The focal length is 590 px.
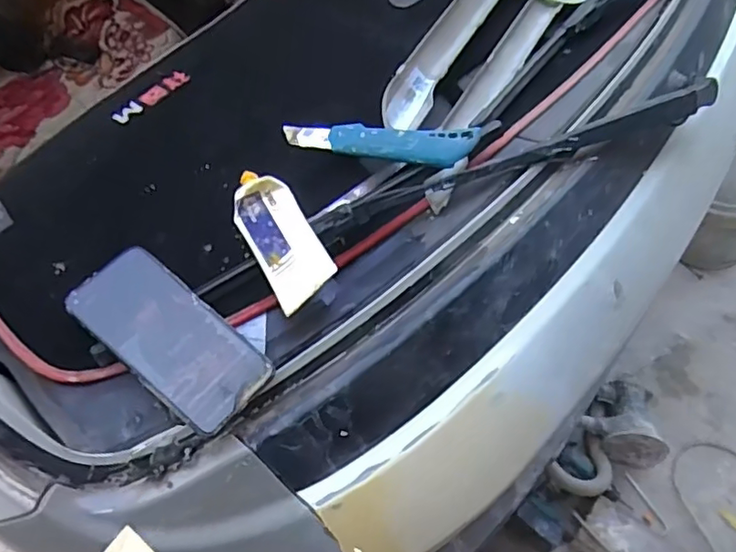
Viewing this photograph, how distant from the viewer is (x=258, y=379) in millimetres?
465

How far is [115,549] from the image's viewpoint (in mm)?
325

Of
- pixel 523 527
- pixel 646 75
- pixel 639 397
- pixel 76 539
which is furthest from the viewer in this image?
pixel 639 397

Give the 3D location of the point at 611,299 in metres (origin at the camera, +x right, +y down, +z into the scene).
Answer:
(0.273, 0.026, 0.659)

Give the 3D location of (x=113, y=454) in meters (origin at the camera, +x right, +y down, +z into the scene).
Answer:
(-0.188, 0.132, 0.435)

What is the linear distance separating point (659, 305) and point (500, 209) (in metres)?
1.229

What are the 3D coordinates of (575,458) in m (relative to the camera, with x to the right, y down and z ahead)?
(0.482, 0.424, 1.368)

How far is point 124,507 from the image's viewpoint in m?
0.431

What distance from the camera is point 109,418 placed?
0.462 metres

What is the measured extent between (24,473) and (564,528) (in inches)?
46.19

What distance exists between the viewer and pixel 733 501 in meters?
1.359

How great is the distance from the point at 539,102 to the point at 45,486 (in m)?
0.593

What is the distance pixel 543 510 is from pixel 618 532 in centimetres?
16.5

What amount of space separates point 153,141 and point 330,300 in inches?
9.42

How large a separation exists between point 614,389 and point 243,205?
1.208 meters

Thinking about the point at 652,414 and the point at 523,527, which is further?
the point at 652,414

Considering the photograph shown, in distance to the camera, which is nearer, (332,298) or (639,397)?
(332,298)

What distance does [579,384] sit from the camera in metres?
0.661

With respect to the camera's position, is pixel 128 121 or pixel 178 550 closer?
pixel 178 550

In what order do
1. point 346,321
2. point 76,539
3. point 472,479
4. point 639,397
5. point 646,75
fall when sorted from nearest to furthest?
1. point 76,539
2. point 346,321
3. point 472,479
4. point 646,75
5. point 639,397

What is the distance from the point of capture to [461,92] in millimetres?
646

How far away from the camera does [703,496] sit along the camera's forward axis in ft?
4.511

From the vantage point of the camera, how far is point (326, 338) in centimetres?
50.8
